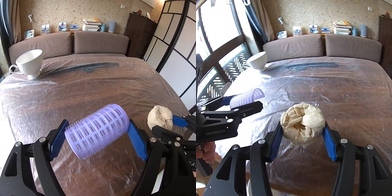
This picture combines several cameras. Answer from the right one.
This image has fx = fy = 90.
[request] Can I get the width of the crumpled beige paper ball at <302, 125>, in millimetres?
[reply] Around 54mm
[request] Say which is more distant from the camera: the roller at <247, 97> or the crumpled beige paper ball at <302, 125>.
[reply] The roller
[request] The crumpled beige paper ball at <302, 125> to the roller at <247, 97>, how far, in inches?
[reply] Around 4.1in
